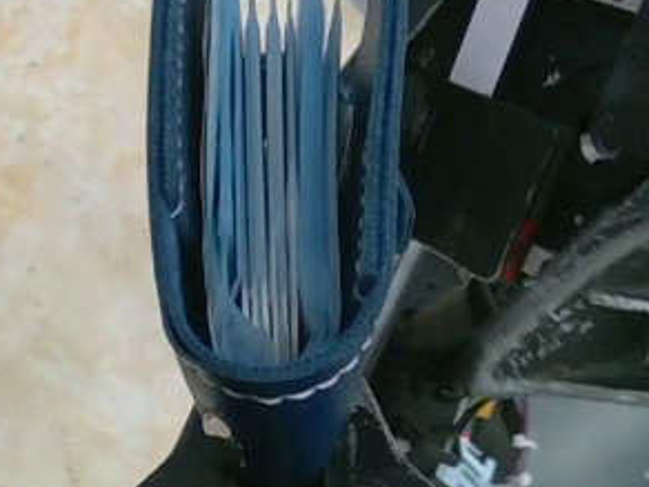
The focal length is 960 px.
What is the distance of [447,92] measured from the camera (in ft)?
0.966

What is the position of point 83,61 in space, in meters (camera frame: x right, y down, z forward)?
(-0.138, -0.104, 0.546)

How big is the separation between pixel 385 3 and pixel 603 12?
178mm

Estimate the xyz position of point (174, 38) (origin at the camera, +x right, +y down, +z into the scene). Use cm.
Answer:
(-1.8, -2.4, 11.2)

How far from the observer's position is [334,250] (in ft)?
0.332

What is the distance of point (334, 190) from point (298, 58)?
0.78 inches

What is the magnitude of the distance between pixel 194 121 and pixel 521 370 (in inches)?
4.80

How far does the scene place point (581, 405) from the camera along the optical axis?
739mm

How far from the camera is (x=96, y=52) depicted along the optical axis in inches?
21.94

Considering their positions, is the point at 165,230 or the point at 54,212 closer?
the point at 165,230

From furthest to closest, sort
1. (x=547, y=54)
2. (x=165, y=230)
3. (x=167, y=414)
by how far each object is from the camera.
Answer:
(x=167, y=414)
(x=547, y=54)
(x=165, y=230)

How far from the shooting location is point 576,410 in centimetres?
73.2

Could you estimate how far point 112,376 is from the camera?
0.466 metres

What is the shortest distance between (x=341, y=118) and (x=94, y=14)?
49.2 centimetres

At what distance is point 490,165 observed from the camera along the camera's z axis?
0.286 metres

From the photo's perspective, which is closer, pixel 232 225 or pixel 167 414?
pixel 232 225

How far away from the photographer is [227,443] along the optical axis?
0.111 metres

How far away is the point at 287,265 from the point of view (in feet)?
0.328

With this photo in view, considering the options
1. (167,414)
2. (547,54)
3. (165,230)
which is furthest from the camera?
(167,414)

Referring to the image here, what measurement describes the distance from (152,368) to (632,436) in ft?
1.472

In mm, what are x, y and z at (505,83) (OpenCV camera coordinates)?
(56, -49, 300)

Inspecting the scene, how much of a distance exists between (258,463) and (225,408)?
0.45 inches

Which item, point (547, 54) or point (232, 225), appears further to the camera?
point (547, 54)
